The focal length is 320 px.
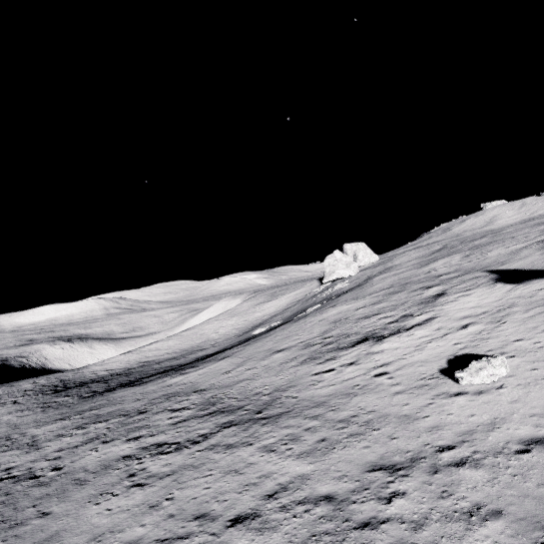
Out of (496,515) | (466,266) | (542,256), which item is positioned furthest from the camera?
(466,266)

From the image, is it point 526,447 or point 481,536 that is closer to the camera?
point 481,536

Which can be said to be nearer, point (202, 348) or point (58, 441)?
point (58, 441)

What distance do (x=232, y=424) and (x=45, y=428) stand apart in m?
19.2

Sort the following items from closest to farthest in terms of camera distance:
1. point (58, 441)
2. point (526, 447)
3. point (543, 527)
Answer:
point (543, 527), point (526, 447), point (58, 441)

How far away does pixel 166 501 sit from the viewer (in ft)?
36.4

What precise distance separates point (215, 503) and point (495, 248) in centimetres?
3499

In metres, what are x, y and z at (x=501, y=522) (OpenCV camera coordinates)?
(4.91, 5.37, 6.75)

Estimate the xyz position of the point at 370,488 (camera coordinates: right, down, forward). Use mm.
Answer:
(2752, 6035, 8832)

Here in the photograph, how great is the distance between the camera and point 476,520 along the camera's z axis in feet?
22.9

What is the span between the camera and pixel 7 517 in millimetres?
13085

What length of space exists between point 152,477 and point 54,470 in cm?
742

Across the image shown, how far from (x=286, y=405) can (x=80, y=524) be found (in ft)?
29.1

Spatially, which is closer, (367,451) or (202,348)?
(367,451)

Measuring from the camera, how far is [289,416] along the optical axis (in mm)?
14377

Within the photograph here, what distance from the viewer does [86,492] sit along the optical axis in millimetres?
13333

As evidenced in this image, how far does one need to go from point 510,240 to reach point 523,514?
34.8 metres

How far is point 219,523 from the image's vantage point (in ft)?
30.6

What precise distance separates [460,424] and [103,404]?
94.2 feet

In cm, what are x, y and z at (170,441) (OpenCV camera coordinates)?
(-500, 840, 1585)

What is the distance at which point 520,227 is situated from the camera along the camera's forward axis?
45.0m

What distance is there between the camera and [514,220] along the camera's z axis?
78.0 m

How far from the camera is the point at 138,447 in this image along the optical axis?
53.4ft
